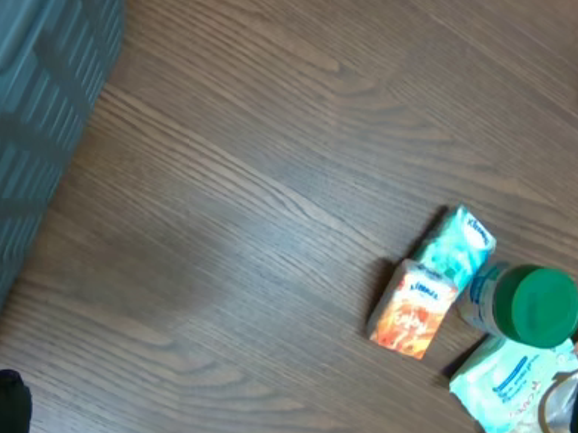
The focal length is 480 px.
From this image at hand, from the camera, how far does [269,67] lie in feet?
1.387

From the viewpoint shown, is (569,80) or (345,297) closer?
(345,297)

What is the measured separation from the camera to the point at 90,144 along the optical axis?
0.390 m

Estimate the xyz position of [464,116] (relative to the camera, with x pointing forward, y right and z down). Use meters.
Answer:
(0.463, 0.169, -0.096)

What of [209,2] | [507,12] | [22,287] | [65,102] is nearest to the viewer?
[65,102]

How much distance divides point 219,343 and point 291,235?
0.112 metres

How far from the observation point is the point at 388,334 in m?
0.413

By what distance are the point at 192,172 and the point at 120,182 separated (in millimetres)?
60

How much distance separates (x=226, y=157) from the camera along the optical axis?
0.414 metres

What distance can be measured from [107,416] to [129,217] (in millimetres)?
165

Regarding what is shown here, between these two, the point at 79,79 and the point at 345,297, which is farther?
the point at 345,297

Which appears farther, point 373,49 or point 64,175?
point 373,49

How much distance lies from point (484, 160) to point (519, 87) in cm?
8.3

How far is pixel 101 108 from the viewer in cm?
39.2

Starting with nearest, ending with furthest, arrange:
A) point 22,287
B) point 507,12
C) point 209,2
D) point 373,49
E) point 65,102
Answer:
1. point 65,102
2. point 22,287
3. point 209,2
4. point 373,49
5. point 507,12

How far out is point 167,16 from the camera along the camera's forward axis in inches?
15.92

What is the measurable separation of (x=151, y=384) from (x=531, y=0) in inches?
20.12

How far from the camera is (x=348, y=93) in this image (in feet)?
1.437

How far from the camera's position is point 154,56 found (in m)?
0.402

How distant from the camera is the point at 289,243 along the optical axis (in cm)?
42.4

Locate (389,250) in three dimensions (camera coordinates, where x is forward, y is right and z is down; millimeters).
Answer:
(444, 93, 32)

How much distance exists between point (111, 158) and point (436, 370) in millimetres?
350

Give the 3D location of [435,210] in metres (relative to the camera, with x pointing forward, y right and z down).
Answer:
(0.455, 0.138, -0.005)
